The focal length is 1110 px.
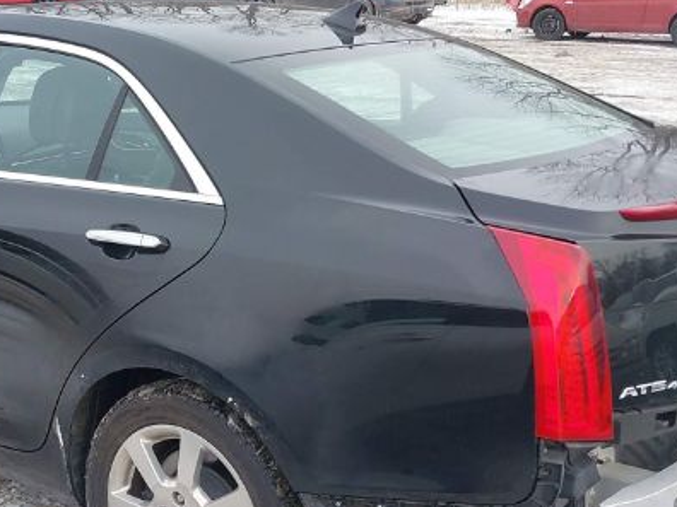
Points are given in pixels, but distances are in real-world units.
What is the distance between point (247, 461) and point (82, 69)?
1.35 m

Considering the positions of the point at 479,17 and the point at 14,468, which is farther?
the point at 479,17

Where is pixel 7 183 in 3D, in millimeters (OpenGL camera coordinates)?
(-996, 214, -3273)

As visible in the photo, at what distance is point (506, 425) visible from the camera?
8.15 ft

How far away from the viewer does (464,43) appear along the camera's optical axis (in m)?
4.31

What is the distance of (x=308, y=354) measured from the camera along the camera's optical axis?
2.61 m

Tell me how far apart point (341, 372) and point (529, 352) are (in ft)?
1.42

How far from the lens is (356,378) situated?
2575 mm

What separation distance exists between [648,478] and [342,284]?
0.86 m

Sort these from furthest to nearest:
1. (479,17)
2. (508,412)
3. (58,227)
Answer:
(479,17), (58,227), (508,412)

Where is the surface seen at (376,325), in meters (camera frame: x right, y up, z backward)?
(0.09, -0.17, -2.56)

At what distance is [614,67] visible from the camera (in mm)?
17375

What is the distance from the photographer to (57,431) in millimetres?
3118

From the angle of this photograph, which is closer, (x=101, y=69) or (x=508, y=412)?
(x=508, y=412)

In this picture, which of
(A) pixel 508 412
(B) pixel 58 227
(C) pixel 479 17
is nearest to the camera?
(A) pixel 508 412

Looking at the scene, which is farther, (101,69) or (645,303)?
(101,69)

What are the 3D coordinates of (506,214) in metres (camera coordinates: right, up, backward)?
(0.38, 0.09, -2.58)

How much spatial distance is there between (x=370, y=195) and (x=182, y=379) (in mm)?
693

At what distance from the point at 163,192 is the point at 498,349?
40.4 inches

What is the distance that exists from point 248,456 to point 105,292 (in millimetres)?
618

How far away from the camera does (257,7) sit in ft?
13.0

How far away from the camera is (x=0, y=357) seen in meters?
3.22

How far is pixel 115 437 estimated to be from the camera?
2.96 meters
